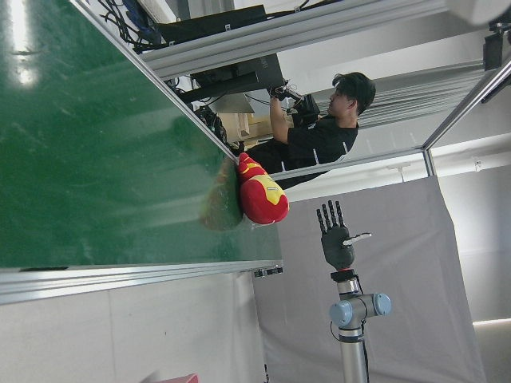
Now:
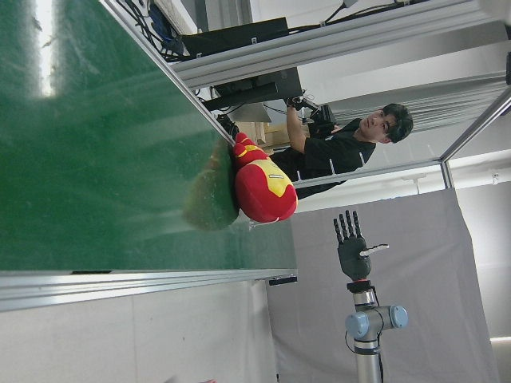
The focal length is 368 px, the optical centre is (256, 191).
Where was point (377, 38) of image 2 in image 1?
[353, 23]
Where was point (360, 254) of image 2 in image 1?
[343, 243]
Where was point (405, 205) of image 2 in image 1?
[388, 193]
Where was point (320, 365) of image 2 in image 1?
[307, 354]
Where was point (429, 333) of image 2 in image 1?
[413, 320]
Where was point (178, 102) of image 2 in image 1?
[146, 90]
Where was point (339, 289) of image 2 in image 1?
[325, 278]
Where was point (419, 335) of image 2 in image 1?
[404, 321]
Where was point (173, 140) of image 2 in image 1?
[141, 130]
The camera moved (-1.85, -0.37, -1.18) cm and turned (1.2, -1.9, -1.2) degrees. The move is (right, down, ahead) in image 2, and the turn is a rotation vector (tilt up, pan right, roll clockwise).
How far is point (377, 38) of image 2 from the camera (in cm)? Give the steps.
Same point in image 1: (353, 23)
Lens distortion: small
With the camera's turn undone = (353, 23) rotated by (-1.2, 1.9, 1.2) degrees = (369, 33)
Disparity in x = 369 - 377 = -8 px, too small to triangulate
Estimated depth ≈ 66.0 cm
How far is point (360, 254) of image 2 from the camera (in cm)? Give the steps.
Same point in image 1: (343, 243)
Lens distortion: small
With the camera's turn undone = (343, 243) rotated by (-1.2, 1.9, 1.2) degrees = (355, 253)
Disparity in x = 355 - 360 = -5 px, too small to triangulate
Estimated depth ≈ 136.5 cm
